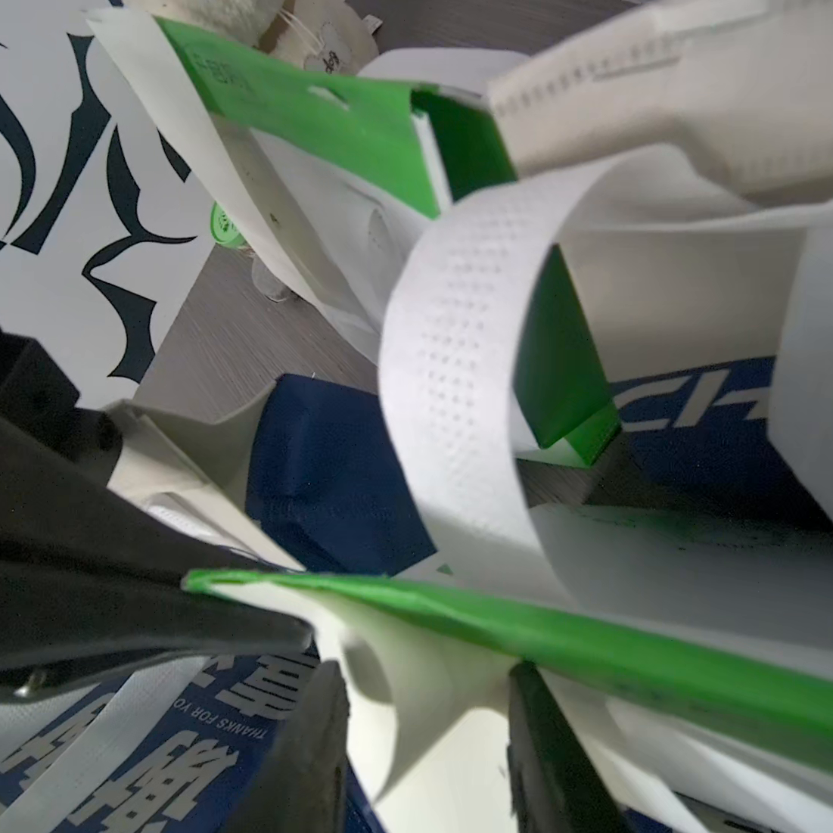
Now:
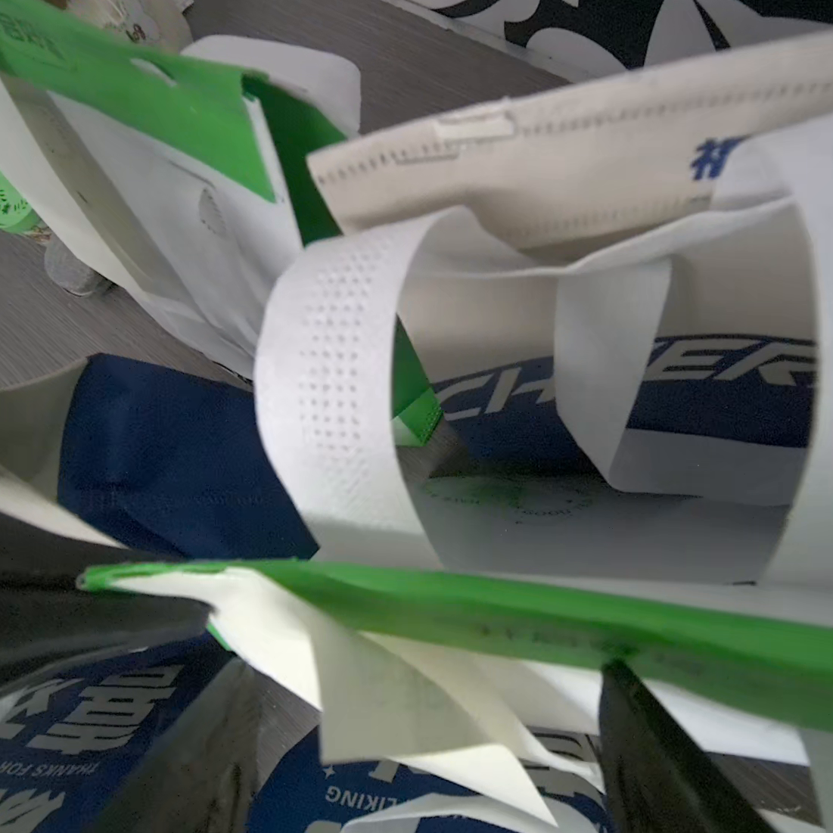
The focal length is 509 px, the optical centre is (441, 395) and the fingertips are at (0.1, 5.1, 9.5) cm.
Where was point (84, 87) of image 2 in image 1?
[272, 120]
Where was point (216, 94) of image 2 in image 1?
[386, 114]
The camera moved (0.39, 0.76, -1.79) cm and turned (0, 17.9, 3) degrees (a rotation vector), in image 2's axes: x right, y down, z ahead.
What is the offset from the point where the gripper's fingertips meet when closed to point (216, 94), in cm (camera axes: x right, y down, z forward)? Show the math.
In image 1: (386, 114)
Lens distortion: small
Without the rotation = (386, 114) rotated by (0, -17.9, -3) degrees = (197, 96)
Parallax in x = 197 - 216 = -19 px
Pixels from centre = 197 - 441 = -244 px
Depth = (focal length * move right - pixels from centre * move ahead) / parallax = (509 * 0.39 - (-244) * (-1.79)) / (-19) = (198.51 - 436.76) / (-19) = -238.25 / (-19) = 12.5 cm
Right of the camera ~ -5.5 cm
Down from the camera ~ -6.9 cm
From the fingertips = (right, down, depth) - fingertips = (-5.5, -6.9, 12.5) - (0.1, 5.1, 9.5) = (-5.6, -12.0, 3.0) cm
Between the fingers? no
